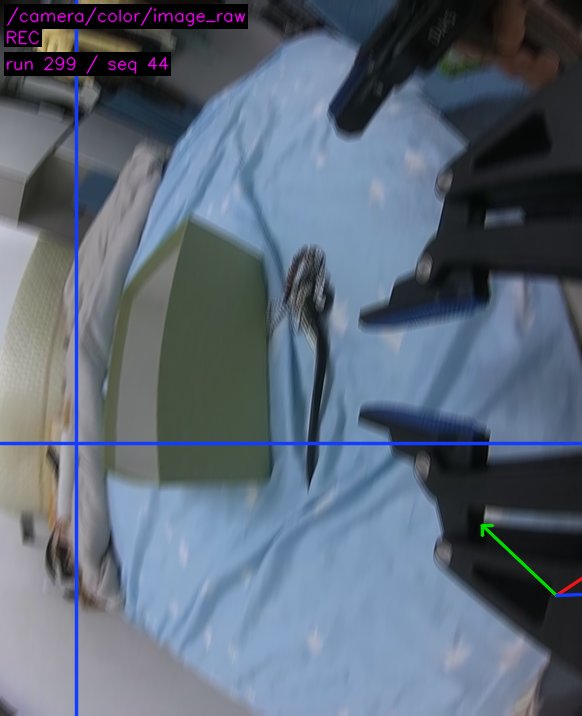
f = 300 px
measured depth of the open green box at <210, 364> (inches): 9.1
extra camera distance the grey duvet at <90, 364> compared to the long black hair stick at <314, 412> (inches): 16.4
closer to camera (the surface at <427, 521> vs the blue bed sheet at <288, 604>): surface at <427, 521>
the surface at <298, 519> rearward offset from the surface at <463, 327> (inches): 1.6
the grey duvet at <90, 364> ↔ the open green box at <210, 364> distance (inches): 24.4
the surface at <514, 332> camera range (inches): 5.6
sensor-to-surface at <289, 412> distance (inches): 9.4
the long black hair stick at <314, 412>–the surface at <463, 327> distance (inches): 5.0
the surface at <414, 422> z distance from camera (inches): 3.3
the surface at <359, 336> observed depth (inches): 8.7
